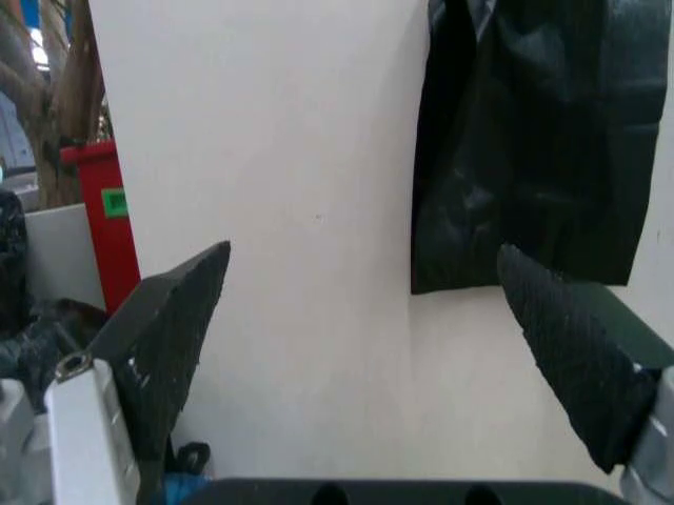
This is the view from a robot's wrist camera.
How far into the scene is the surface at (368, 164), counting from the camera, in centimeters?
46.6 cm
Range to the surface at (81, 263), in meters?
0.700 m
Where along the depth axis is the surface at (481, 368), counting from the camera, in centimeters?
54.1 cm
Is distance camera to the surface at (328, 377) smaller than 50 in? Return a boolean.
True
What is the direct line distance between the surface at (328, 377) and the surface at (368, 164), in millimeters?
257 mm
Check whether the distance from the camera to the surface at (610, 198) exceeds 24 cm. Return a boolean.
True
